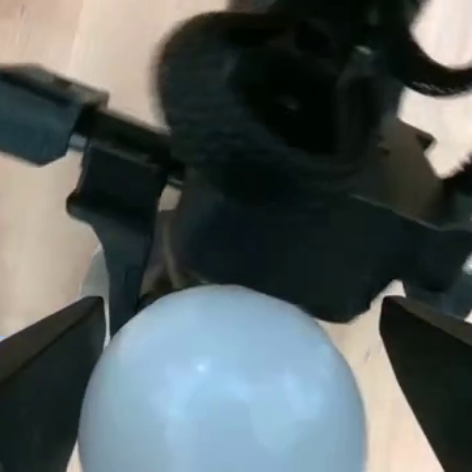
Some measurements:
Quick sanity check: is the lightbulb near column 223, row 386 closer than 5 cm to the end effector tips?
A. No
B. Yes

B. Yes

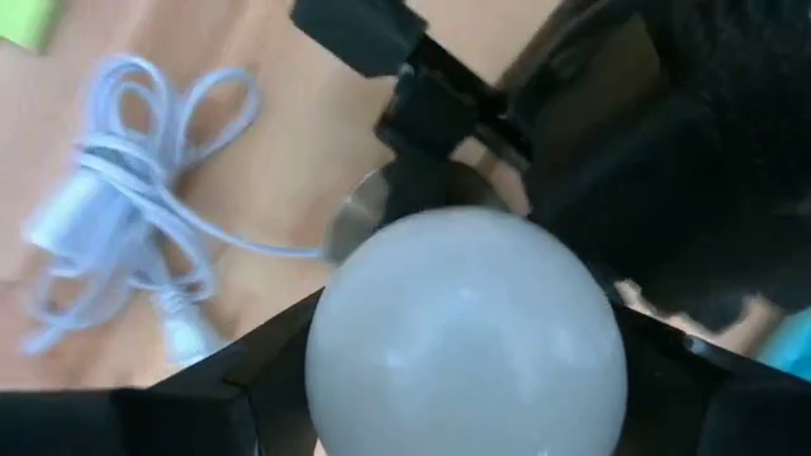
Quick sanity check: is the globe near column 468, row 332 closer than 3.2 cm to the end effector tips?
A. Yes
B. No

B. No

